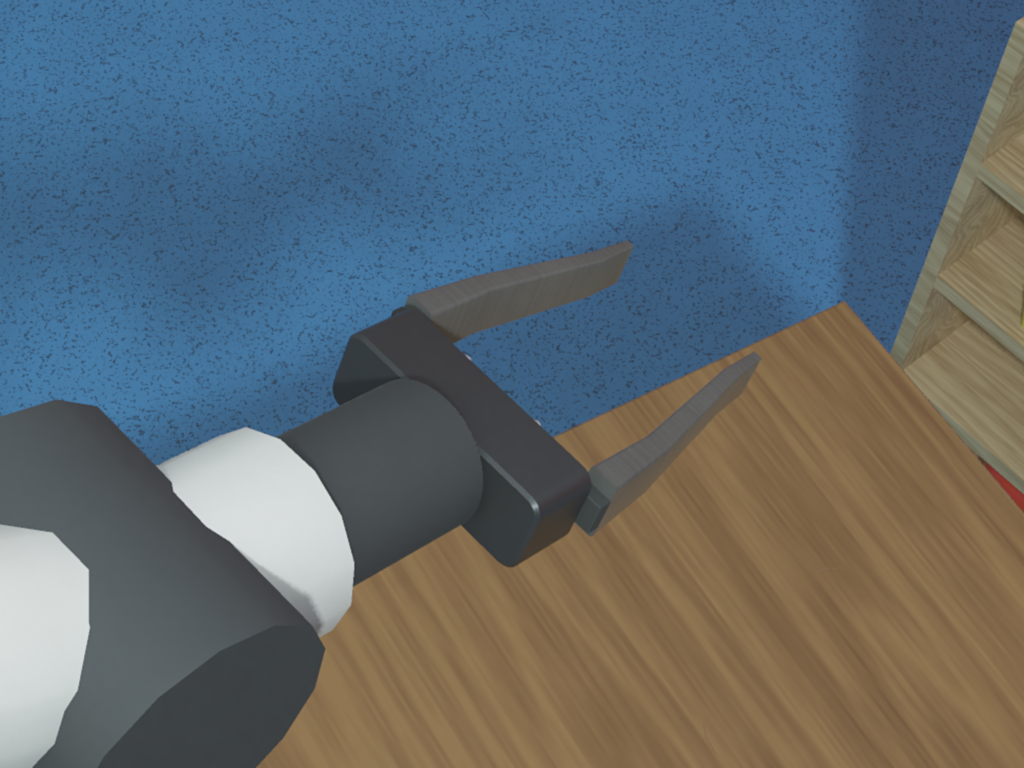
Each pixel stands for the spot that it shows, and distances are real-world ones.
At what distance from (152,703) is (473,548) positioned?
0.566 meters

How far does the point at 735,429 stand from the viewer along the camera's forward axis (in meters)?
1.126

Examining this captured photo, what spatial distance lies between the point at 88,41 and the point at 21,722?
6.187 ft

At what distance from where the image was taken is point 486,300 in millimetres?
713

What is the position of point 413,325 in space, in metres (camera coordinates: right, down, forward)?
(-0.033, -0.020, 0.675)

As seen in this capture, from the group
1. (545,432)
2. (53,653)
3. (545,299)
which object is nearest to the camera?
(53,653)

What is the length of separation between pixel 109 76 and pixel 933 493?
1.402 metres

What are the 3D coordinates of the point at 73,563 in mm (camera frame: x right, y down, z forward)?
(-116, 47, 527)

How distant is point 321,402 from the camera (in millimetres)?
2023

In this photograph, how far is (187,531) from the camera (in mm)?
548

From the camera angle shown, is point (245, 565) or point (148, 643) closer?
point (148, 643)

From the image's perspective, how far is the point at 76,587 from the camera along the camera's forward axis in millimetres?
522

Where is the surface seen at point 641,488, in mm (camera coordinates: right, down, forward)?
(44, 36, 685)

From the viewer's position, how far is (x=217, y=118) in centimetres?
223.5

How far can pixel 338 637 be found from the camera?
3.390ft

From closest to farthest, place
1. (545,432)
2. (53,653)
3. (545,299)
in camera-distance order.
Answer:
1. (53,653)
2. (545,432)
3. (545,299)

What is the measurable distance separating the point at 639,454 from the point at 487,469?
0.193ft

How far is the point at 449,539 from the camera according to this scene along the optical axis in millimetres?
1072

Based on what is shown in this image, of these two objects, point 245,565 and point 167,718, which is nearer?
point 167,718

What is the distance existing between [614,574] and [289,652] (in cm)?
52.9

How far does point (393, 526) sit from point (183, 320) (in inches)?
58.72

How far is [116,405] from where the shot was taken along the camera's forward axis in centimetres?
200.4

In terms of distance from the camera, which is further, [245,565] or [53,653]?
[245,565]
